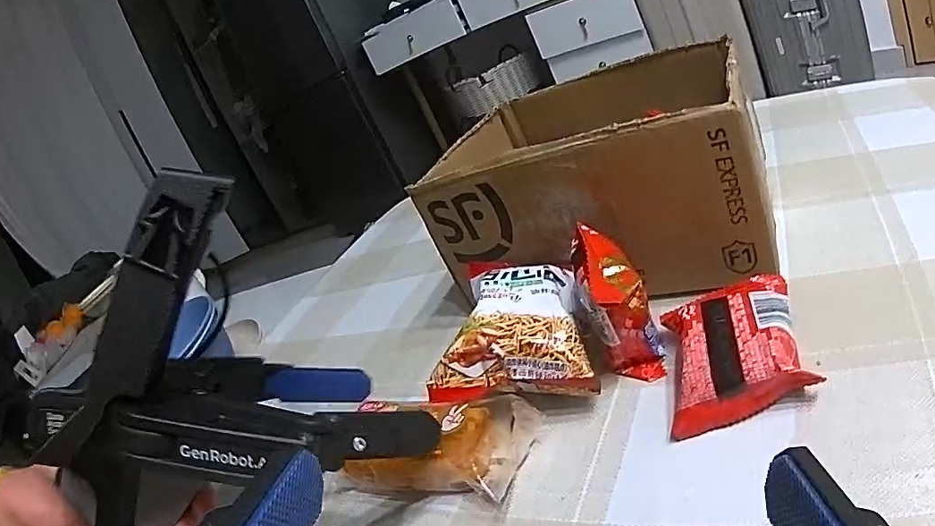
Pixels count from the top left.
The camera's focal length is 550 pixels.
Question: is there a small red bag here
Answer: Yep

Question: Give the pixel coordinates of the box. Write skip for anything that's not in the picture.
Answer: column 653, row 182

